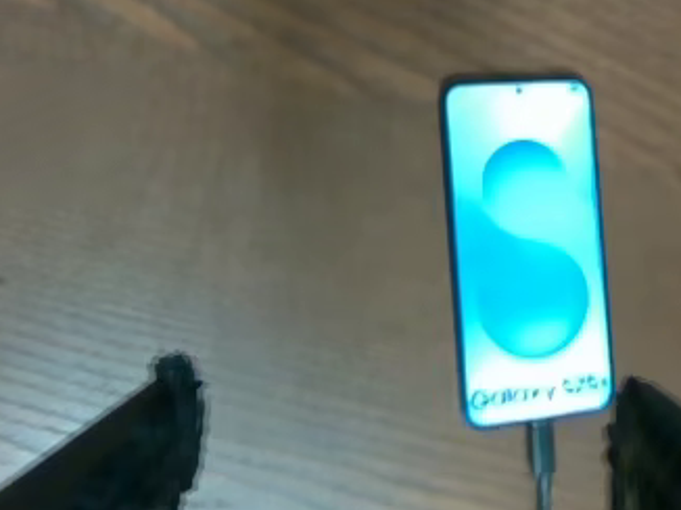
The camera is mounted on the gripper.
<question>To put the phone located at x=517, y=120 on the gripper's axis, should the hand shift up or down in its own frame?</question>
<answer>Down.</answer>
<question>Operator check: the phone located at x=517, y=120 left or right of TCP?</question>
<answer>Right.</answer>
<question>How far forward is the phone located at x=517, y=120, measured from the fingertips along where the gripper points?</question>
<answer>Approximately 0.227 meters.</answer>
